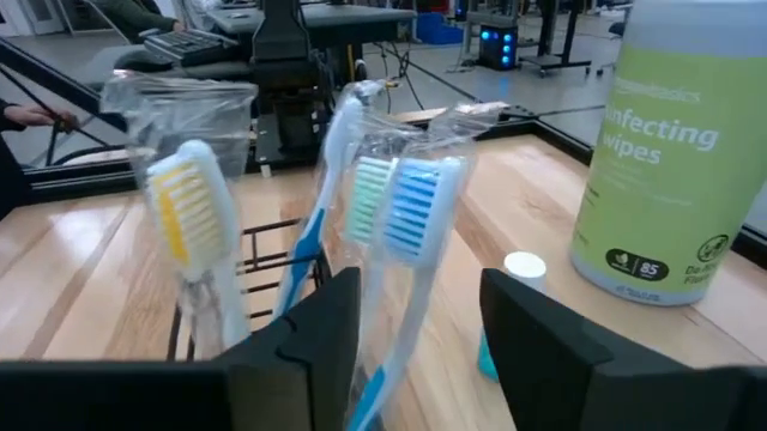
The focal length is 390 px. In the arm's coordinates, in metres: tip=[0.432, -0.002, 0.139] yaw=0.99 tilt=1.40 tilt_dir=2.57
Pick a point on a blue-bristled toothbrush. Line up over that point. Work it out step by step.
Blue-bristled toothbrush: pixel (427, 180)
Going straight down, the gripper lands at: (420, 282)
Gap right in the picture ≈ 0.003 m
Gap up in the picture ≈ 0.002 m
Picture right, in the arm's axes = (cos(yaw), sin(yaw)) = (cos(0.99), sin(0.99)) = (0.549, 0.836)
Picture up, in the arm's axes = (-sin(yaw), cos(yaw)) = (-0.836, 0.549)
Move = gap right × picture right + gap up × picture up = 0.003 × (0.549, 0.836) + 0.002 × (-0.836, 0.549) = (0.000, 0.004) m
New position = tip + move = (0.432, -0.002) + (0.000, 0.004) = (0.432, 0.002) m
Length of the move = √(0.000² + 0.004²) = 0.004 m
Lined up before moving (within 0.02 m)? 0.004 < 0.02, so yes
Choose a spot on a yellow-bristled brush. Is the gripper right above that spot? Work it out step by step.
Yellow-bristled brush: pixel (189, 198)
Going straight down, the gripper lands at: (420, 282)
Gap right in the picture ≈ -0.055 m
Gap up in the picture ≈ -0.002 m
Picture right, in the arm's axes = (cos(yaw), sin(yaw)) = (cos(0.99), sin(0.99)) = (0.549, 0.836)
Picture up, in the arm's axes = (-sin(yaw), cos(yaw)) = (-0.836, 0.549)
Move = gap right × picture right + gap up × picture up = -0.055 × (0.549, 0.836) + (-0.002) × (-0.836, 0.549) = (-0.029, -0.047) m
New position = tip + move = (0.432, -0.002) + (-0.029, -0.047) = (0.403, -0.049) m
Length of the move = √((-0.029)² + (-0.047)²) = 0.055 m
Lined up (within 0.02 m)? 0.055 ≥ 0.02, so no
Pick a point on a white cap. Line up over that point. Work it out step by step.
White cap: pixel (523, 263)
Going straight down, the gripper lands at: (420, 282)
Gap right in the picture ≈ 0.063 m
Gap up in the picture ≈ 0.086 m
Picture right, in the arm's axes = (cos(yaw), sin(yaw)) = (cos(0.99), sin(0.99)) = (0.549, 0.836)
Picture up, in the arm's axes = (-sin(yaw), cos(yaw)) = (-0.836, 0.549)
Move = gap right × picture right + gap up × picture up = 0.063 × (0.549, 0.836) + 0.086 × (-0.836, 0.549) = (-0.037, 0.100) m
New position = tip + move = (0.432, -0.002) + (-0.037, 0.100) = (0.395, 0.098) m
Length of the move = √((-0.037)² + 0.100²) = 0.107 m
Lined up before moving (within 0.02 m)? 0.107 ≥ 0.02, so no
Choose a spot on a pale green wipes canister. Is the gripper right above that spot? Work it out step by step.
Pale green wipes canister: pixel (677, 175)
Going straight down, the gripper lands at: (420, 282)
Gap right in the picture ≈ 0.178 m
Gap up in the picture ≈ 0.143 m
Picture right, in the arm's axes = (cos(yaw), sin(yaw)) = (cos(0.99), sin(0.99)) = (0.549, 0.836)
Picture up, in the arm's axes = (-sin(yaw), cos(yaw)) = (-0.836, 0.549)
Move = gap right × picture right + gap up × picture up = 0.178 × (0.549, 0.836) + 0.143 × (-0.836, 0.549) = (-0.022, 0.227) m
New position = tip + move = (0.432, -0.002) + (-0.022, 0.227) = (0.410, 0.225) m
Length of the move = √((-0.022)² + 0.227²) = 0.228 m
Lined up (within 0.02 m)? 0.228 ≥ 0.02, so no
